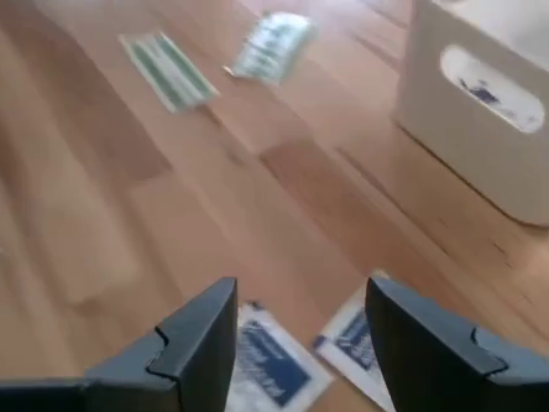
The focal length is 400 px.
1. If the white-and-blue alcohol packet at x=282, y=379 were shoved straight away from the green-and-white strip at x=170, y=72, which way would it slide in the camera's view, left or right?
right
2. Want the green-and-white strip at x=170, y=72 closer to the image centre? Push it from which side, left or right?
left
